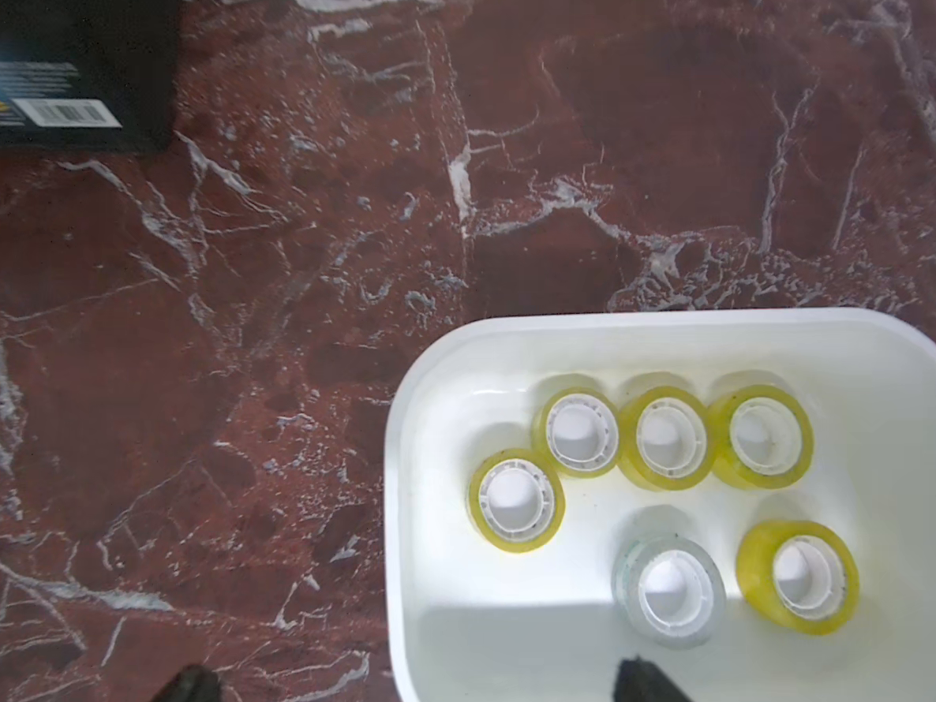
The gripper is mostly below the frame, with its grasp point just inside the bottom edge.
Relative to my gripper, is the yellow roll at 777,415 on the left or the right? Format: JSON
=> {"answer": "right"}
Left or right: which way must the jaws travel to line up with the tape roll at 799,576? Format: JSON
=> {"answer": "right"}
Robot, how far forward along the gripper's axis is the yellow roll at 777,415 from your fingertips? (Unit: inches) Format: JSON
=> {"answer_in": 6.6}
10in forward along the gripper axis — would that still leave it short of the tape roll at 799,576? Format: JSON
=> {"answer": false}
